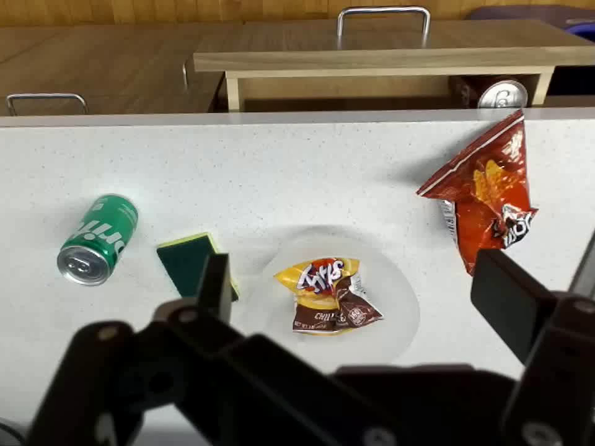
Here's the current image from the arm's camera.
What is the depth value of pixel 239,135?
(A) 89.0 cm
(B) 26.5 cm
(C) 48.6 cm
C
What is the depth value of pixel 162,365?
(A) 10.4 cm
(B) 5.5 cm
A
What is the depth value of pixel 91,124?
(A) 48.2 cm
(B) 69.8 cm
A
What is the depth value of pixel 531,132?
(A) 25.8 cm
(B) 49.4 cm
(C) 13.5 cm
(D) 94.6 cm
B
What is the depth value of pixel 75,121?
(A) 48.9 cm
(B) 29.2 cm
A
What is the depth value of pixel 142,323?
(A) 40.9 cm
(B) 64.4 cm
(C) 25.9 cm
B
